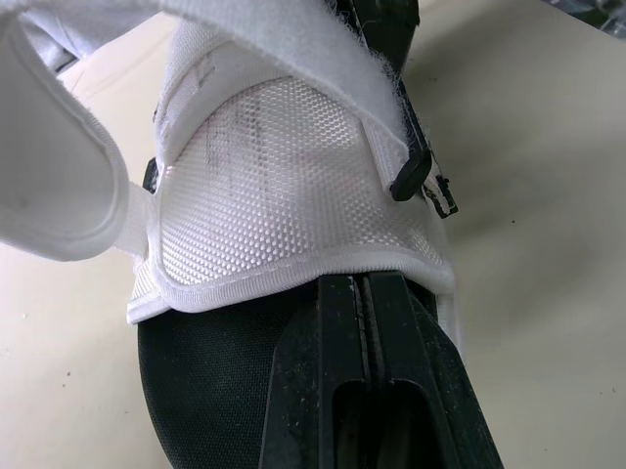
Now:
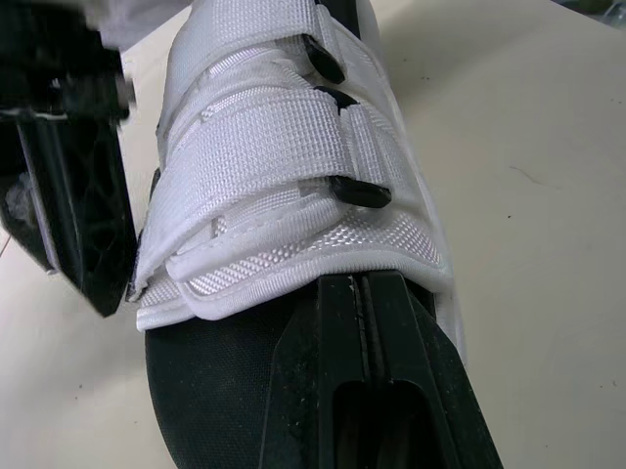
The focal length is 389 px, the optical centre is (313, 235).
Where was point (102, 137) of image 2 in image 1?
moved
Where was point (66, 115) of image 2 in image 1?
moved
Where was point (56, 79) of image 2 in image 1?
moved
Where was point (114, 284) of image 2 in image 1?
moved
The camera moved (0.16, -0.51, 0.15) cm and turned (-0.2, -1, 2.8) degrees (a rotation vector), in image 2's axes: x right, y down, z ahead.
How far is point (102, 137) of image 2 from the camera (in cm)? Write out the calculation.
In image 1: it moved, so can't triangulate
Depth by eye: about 11.6 cm
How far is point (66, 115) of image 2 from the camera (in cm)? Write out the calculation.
In image 1: it moved, so can't triangulate
Depth by eye: about 10.7 cm
